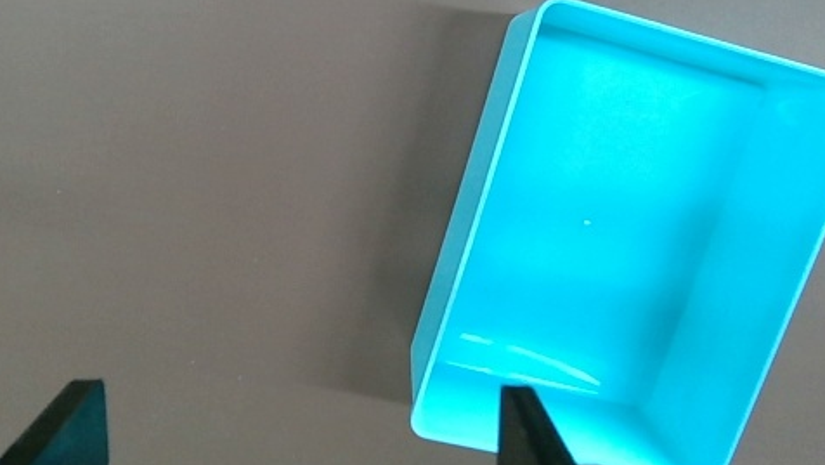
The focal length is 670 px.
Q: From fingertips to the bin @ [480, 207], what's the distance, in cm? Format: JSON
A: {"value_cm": 30.4}
